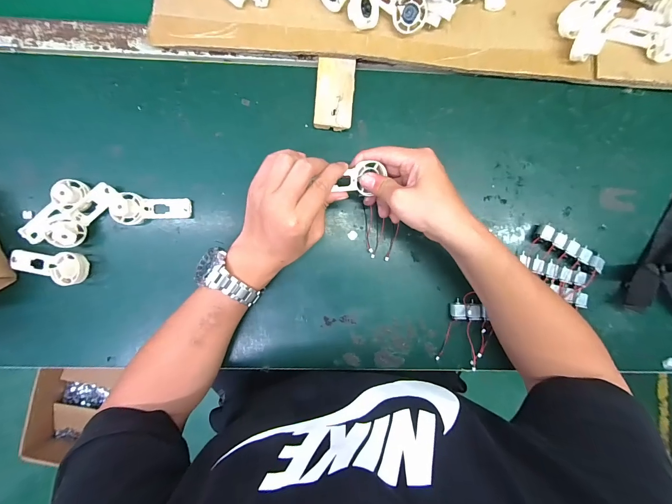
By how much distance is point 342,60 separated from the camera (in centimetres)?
39.2

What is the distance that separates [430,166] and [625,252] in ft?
1.090

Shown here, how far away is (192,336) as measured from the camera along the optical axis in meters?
0.343

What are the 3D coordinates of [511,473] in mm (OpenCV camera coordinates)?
(134, 168, 234)

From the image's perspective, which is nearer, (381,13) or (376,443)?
(376,443)

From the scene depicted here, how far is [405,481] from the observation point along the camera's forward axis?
23.5 centimetres

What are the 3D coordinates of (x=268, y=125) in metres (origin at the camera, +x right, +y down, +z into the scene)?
(-0.088, -0.165, 0.403)

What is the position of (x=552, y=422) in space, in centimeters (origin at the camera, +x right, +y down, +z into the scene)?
(21.6, 16.9, 30.6)

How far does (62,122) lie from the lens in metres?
0.393

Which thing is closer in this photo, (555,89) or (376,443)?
(376,443)

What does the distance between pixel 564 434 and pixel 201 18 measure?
0.609m

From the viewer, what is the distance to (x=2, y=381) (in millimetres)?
1126

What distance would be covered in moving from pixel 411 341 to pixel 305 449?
203mm

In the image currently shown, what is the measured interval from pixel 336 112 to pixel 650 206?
0.450 m

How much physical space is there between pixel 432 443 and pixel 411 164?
0.262 meters

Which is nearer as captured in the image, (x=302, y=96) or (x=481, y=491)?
(x=481, y=491)

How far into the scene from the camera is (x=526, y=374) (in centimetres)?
37.4

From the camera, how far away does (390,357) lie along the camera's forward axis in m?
0.414

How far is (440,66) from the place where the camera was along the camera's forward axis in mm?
397

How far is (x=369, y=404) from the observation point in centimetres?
32.0

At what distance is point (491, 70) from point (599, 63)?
0.143 meters

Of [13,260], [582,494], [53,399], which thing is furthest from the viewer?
[53,399]

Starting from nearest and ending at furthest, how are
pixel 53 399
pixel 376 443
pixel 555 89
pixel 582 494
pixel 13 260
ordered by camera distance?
pixel 582 494 < pixel 376 443 < pixel 13 260 < pixel 555 89 < pixel 53 399
